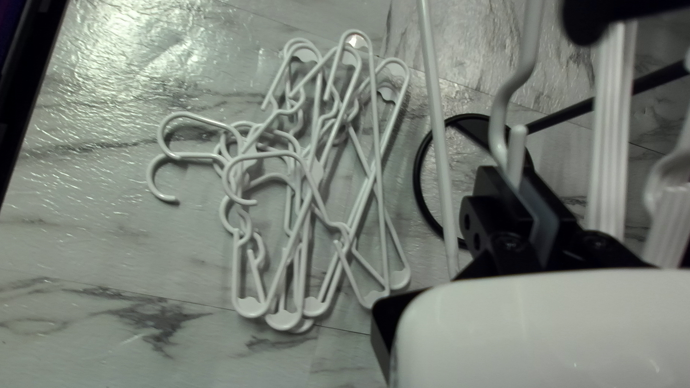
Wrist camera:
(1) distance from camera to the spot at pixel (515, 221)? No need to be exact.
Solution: 5 in
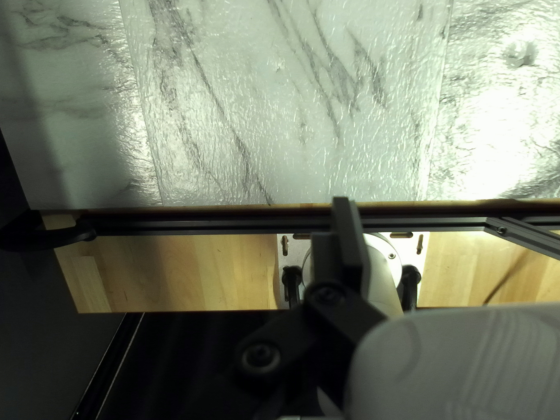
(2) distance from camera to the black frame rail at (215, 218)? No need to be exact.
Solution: 20 in
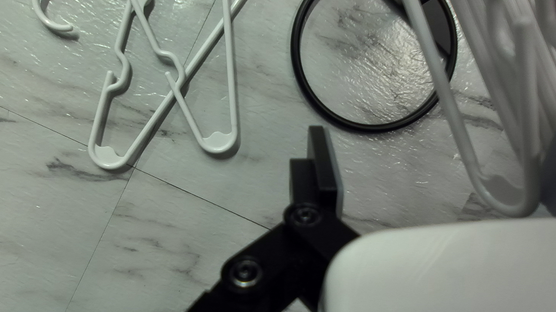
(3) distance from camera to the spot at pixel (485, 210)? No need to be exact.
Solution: 16 in
